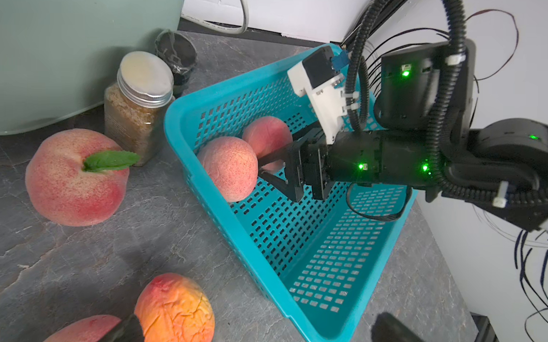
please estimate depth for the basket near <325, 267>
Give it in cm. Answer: approximately 31.9 centimeters
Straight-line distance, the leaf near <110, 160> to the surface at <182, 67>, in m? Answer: approximately 0.104 meters
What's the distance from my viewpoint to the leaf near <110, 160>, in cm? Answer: approximately 20.1 centimeters
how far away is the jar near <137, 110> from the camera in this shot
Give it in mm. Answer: approximately 205 millimeters
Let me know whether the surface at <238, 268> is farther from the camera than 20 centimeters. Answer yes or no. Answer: yes
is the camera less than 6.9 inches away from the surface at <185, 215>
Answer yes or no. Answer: no
